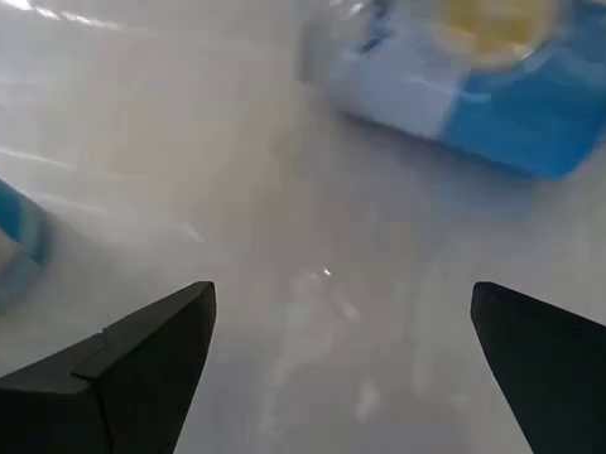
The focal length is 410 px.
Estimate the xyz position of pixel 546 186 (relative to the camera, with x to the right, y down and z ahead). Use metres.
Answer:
(0.111, -0.019, 0.183)

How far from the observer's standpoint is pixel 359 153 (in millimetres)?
191

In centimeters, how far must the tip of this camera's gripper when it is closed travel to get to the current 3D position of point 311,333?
5.7

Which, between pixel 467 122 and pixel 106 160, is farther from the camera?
pixel 106 160

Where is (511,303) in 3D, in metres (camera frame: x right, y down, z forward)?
(0.046, 0.017, 0.089)

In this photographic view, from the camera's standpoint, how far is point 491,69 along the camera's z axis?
0.14 metres

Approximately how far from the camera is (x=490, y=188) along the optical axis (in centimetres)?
18.3

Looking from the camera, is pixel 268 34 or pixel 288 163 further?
pixel 268 34

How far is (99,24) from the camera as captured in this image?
8.91 inches

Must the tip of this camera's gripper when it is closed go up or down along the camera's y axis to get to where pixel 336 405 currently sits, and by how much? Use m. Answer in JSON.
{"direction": "down", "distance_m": 0.046}

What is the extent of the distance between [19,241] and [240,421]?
10.8 centimetres

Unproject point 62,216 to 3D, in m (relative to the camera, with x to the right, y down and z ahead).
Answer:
(-0.107, -0.005, 0.183)

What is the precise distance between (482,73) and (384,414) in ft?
0.42

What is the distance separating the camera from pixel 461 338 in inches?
6.26

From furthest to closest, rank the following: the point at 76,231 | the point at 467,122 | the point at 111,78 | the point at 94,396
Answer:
the point at 111,78 → the point at 76,231 → the point at 467,122 → the point at 94,396

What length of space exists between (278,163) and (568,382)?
145 millimetres

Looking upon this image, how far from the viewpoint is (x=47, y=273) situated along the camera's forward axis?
173 mm

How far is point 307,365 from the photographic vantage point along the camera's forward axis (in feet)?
0.51

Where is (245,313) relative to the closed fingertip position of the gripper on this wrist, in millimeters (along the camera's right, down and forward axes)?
(-36, 15, 56)

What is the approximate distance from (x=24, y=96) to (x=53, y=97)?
0.01m

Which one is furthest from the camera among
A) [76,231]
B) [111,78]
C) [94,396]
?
[111,78]

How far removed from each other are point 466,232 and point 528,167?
0.04 metres

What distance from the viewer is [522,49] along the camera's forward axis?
136 mm

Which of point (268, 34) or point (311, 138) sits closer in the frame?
point (311, 138)

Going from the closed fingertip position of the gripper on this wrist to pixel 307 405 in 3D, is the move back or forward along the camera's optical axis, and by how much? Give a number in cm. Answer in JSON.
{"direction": "forward", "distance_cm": 4.2}

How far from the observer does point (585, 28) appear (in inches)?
5.29

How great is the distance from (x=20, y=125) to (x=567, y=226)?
26.0cm
